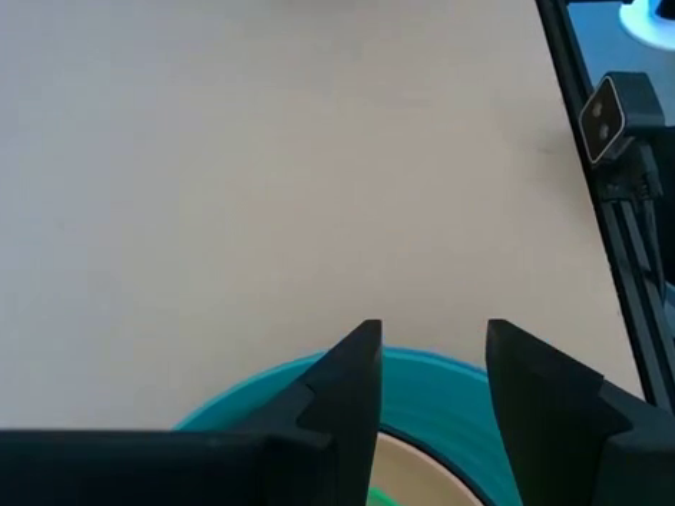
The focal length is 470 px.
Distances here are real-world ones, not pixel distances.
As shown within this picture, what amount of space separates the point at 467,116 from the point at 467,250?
111 millimetres

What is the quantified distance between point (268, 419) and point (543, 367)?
46mm

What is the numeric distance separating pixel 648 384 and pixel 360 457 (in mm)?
243

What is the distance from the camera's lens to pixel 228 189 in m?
0.33

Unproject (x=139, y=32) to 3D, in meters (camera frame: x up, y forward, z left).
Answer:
(0.185, 0.407, 0.164)

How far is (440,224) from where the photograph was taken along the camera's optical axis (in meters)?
0.30

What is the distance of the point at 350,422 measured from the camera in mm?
66

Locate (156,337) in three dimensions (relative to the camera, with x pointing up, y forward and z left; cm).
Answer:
(-5.0, 28.3, 10.5)

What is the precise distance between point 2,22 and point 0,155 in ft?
0.49

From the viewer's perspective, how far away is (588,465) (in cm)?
5.8

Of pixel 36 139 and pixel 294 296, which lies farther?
pixel 36 139

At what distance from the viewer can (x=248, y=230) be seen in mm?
311

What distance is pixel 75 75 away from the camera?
0.39 metres

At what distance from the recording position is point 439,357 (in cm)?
24.2

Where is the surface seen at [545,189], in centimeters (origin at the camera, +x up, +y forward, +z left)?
(4.3, 30.3, -14.2)

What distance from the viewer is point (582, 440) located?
0.06m

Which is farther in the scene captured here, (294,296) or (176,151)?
(176,151)

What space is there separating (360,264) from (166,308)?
0.12 meters

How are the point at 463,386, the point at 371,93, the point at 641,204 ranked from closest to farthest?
the point at 463,386 < the point at 641,204 < the point at 371,93

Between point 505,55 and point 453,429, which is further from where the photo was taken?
point 505,55

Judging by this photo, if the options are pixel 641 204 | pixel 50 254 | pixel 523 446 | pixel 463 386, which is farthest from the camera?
pixel 50 254

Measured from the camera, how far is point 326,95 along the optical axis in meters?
0.36

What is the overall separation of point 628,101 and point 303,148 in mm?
215
